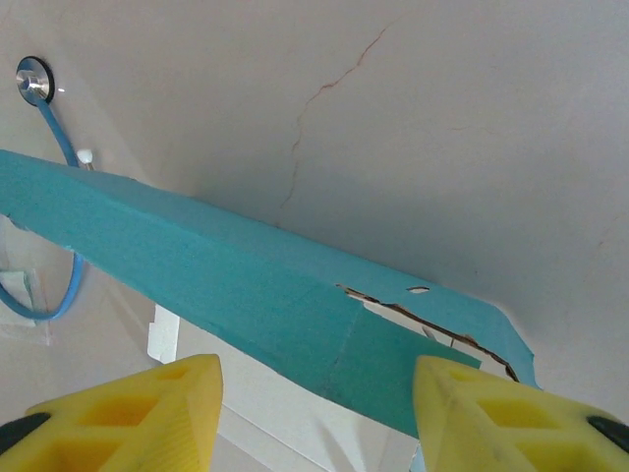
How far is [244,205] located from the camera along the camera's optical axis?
0.899 ft

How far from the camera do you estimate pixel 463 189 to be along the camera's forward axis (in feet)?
0.664

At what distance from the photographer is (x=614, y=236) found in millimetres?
173

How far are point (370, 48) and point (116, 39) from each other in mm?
226

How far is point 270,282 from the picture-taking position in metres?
0.106

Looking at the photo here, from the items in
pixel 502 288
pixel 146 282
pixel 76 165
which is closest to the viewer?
pixel 146 282

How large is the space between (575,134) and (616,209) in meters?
0.039

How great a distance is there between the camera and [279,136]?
253 mm

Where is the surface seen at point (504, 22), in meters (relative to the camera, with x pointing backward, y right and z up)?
(-0.182, 0.092, 0.102)

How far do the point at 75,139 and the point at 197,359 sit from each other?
1.187 feet

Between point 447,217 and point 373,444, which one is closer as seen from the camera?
point 447,217

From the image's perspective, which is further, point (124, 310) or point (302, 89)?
point (124, 310)

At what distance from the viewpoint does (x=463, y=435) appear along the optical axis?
6.5 cm

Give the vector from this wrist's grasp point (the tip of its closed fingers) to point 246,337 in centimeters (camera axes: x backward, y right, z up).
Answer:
(-0.8, -1.9, 0.7)

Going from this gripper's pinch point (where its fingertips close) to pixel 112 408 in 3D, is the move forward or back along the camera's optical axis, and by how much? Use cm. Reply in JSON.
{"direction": "back", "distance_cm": 2.2}

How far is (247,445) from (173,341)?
0.106 meters

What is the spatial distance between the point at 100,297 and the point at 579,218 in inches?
15.63

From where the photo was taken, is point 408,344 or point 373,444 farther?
point 373,444

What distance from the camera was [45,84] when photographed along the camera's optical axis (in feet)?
1.198

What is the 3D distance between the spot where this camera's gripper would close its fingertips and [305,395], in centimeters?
19.5

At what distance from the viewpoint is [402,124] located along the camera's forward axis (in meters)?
0.213

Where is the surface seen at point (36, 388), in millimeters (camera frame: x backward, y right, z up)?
(-478, -345, -191)

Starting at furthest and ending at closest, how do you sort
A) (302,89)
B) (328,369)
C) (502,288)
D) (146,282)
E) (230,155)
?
(230,155) → (302,89) → (502,288) → (146,282) → (328,369)

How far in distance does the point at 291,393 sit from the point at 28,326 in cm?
37.3

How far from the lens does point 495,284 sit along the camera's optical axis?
20.1cm

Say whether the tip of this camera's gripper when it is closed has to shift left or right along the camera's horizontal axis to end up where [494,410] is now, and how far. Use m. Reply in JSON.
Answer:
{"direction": "right", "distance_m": 0.033}

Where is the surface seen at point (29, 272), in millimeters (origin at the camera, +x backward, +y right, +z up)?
(-442, -327, -43)
